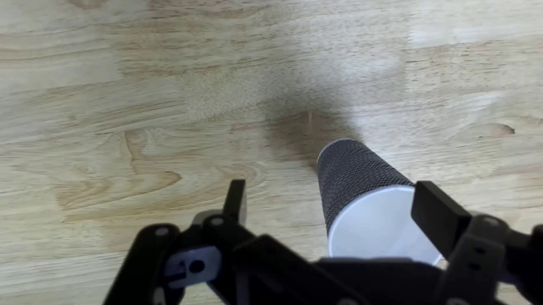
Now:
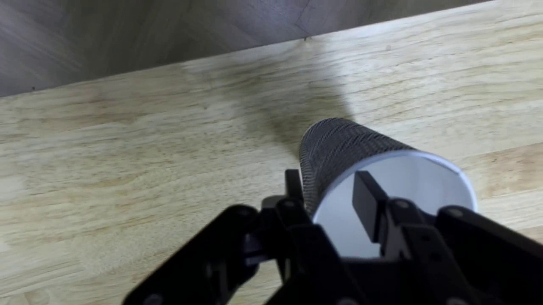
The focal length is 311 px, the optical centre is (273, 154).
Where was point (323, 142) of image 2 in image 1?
moved
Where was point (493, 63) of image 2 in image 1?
out of view
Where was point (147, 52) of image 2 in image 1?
out of view
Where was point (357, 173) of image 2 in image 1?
on the gripper
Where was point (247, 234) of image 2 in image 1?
on the gripper
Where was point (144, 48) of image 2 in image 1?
out of view
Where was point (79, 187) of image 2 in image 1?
[201, 16]
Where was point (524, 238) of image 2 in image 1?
on the gripper
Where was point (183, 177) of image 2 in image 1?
[303, 17]
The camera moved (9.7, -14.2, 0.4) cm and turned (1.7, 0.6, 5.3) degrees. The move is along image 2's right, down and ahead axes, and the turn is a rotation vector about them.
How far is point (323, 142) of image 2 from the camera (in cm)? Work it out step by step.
Same point in image 1: it moved, so can't triangulate
Estimated depth ≈ 21.7 cm
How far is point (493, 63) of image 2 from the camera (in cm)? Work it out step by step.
Same point in image 1: out of view, so can't triangulate
Estimated depth ≈ 27.4 cm
